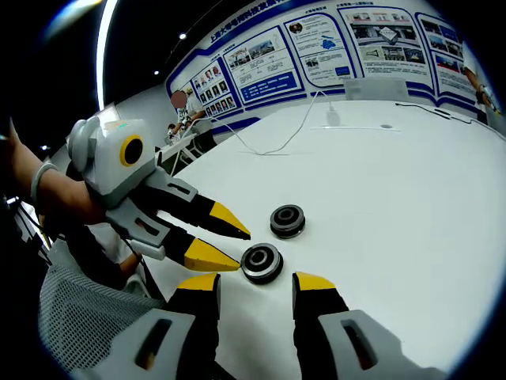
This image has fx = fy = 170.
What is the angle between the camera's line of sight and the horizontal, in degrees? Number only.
30
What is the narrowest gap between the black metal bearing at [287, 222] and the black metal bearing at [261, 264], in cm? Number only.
2.3
